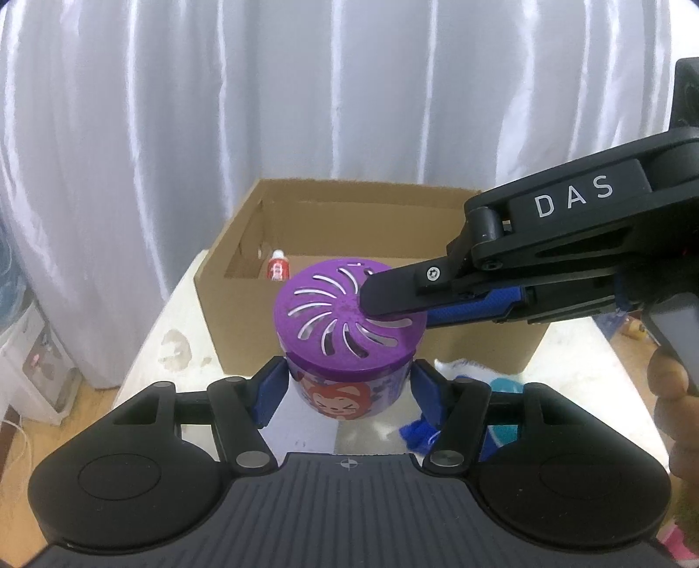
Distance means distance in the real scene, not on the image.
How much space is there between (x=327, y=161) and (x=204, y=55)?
268mm

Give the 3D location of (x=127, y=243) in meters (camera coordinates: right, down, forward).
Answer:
(-0.434, -0.087, 0.518)

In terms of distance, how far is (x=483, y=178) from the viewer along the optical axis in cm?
51.4

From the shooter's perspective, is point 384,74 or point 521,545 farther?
point 384,74

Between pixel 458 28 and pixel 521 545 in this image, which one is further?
pixel 458 28

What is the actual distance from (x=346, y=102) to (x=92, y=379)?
106.4cm

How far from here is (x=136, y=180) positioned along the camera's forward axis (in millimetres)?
452

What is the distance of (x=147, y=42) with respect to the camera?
321 millimetres

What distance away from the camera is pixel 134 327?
25.34 inches

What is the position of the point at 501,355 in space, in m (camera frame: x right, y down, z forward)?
(0.146, 0.067, 0.310)

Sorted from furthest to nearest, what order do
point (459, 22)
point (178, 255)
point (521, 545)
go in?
point (178, 255), point (459, 22), point (521, 545)

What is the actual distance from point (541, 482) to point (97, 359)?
104.8 centimetres

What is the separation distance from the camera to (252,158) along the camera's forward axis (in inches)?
19.95

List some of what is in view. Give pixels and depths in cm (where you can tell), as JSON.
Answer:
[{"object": "open cardboard box", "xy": [350, 227], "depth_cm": 43.9}, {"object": "slotted lid", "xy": [345, 323]}]

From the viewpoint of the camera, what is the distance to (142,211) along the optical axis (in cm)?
48.5

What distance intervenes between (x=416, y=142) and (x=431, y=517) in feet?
1.696

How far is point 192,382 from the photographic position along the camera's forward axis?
275 mm

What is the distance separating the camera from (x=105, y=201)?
18.33 inches
